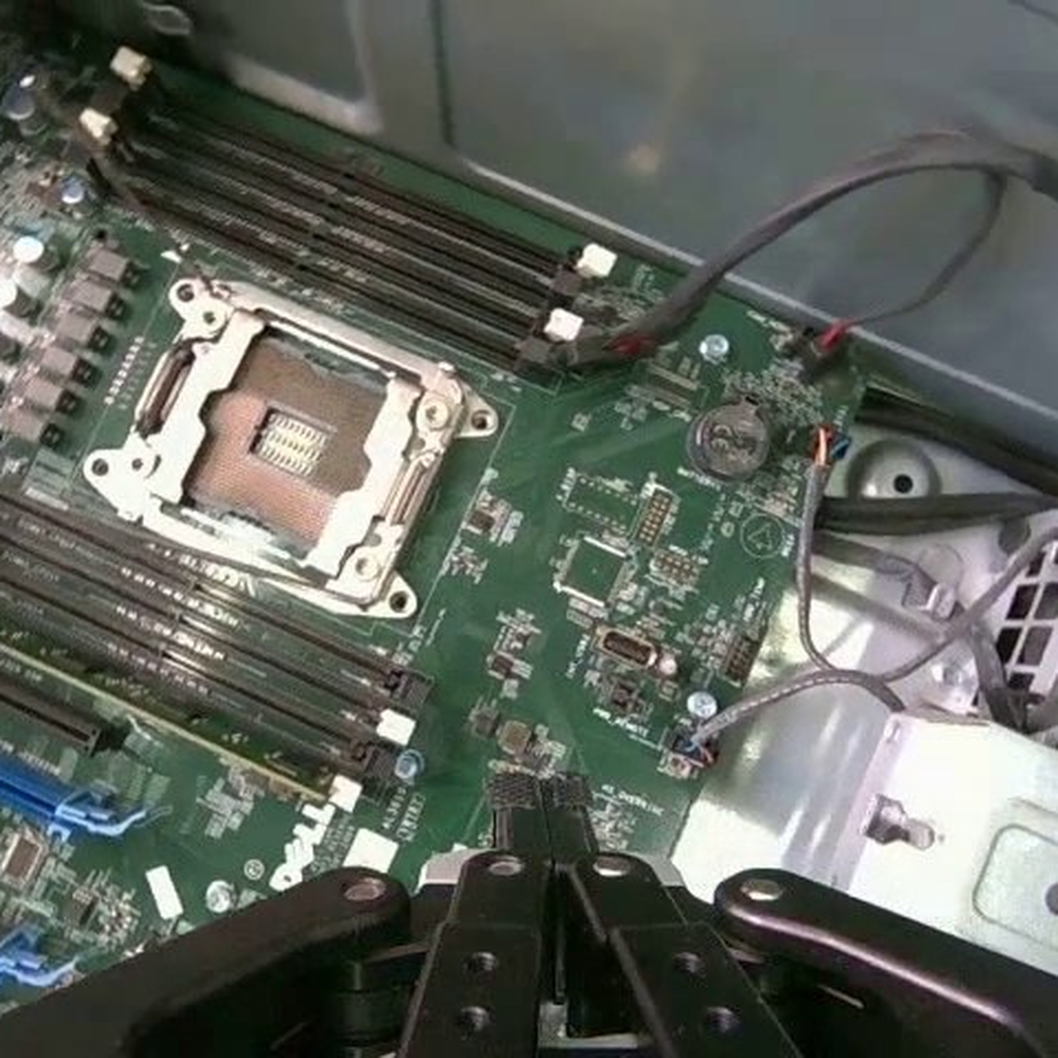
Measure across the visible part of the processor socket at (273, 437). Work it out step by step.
Physical size ≈ 8.4 cm
Endpoints: (150, 383), (423, 502)
Size in the image = √((423 - 150)² + (502 - 383)²) = 298 px
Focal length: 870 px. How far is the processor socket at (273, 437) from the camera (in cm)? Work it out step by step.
Distance = focal length × physical size / size in the image = 870 × 8.4 / 298 = 24.5 cm
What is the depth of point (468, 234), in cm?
24.9
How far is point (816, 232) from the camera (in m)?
0.21
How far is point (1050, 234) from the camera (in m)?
0.17
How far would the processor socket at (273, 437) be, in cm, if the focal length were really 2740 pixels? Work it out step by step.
Distance = focal length × physical size / size in the image = 2740 × 8.4 / 298 = 77.2 cm
